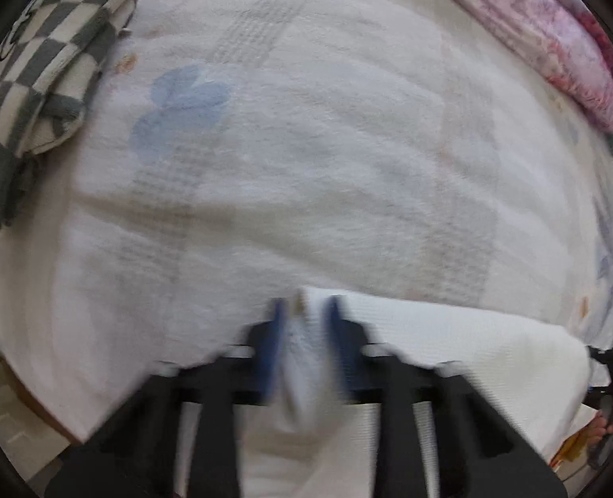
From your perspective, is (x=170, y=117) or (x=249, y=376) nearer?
(x=249, y=376)

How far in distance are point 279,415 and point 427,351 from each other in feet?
0.338

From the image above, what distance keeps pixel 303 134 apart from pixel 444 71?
0.523ft

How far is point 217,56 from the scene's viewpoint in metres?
0.141

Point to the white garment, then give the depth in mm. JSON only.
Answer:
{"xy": [465, 346], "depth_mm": 135}

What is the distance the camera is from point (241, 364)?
7.6 cm

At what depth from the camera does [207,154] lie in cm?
13.9

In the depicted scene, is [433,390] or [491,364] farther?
[491,364]

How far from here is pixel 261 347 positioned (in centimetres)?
8.4

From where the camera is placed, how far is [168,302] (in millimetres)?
136

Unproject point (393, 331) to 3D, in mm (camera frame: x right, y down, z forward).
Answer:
(52, 49, 134)

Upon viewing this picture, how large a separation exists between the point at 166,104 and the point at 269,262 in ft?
0.467

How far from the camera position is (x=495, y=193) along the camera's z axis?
0.493ft

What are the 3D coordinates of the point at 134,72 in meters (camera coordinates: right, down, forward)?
(-0.156, -0.159, 0.136)

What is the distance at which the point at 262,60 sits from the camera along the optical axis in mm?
143

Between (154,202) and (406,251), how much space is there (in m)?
0.166

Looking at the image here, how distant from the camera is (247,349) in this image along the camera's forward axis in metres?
0.083
